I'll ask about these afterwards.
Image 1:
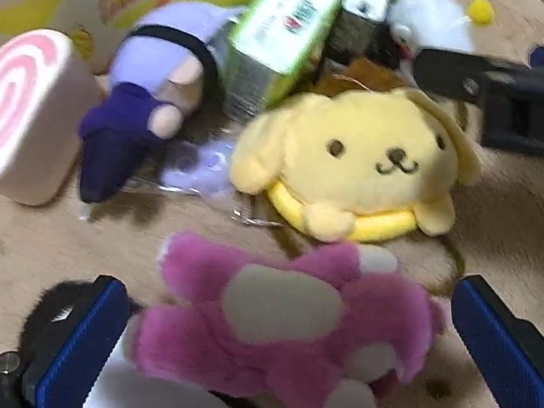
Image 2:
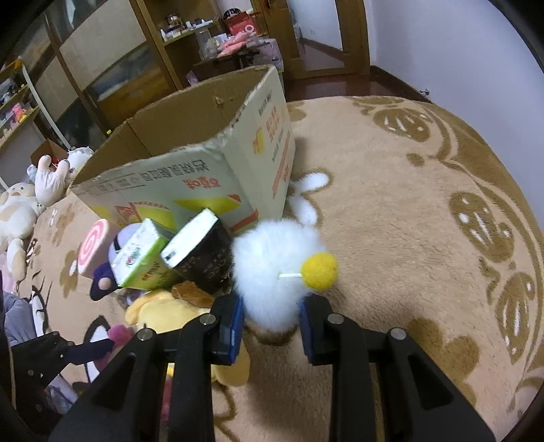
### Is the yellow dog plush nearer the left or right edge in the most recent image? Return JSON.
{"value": "left"}

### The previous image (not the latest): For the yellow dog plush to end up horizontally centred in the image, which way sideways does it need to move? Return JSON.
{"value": "left"}

